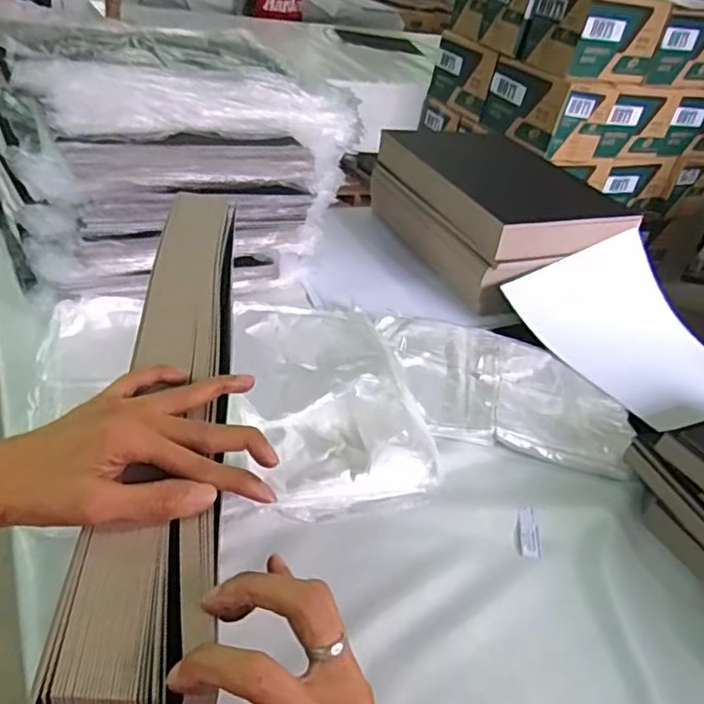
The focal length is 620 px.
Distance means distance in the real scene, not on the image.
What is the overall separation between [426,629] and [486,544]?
162 mm

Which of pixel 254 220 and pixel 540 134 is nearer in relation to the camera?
pixel 254 220

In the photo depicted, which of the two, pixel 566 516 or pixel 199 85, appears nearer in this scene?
pixel 566 516

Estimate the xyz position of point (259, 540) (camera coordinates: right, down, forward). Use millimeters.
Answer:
(-114, 232, 764)

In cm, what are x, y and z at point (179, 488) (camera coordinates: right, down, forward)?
(-8.7, 6.9, 31.4)

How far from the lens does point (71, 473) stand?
30.2cm

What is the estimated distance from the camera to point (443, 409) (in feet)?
3.358

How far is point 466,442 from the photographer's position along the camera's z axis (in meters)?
0.971

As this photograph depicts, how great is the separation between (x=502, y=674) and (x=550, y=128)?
248.2 cm

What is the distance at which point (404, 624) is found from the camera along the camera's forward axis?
2.349ft

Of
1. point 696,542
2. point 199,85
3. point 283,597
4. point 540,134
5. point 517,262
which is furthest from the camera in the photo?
point 540,134

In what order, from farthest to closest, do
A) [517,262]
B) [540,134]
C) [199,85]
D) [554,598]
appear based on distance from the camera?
1. [540,134]
2. [517,262]
3. [199,85]
4. [554,598]

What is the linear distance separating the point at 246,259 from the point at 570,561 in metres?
0.753

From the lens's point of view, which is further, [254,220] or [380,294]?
[380,294]

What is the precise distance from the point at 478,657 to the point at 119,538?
531 mm

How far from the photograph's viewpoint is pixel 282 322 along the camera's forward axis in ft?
3.810

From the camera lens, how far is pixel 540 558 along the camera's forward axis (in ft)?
2.693

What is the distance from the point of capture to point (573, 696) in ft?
2.184

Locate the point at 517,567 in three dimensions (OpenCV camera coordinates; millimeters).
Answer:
(212, 277, 798)

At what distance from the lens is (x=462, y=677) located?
677 mm

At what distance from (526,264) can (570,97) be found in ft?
5.519

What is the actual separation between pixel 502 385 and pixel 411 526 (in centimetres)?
34.7

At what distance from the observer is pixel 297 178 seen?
1.096 m
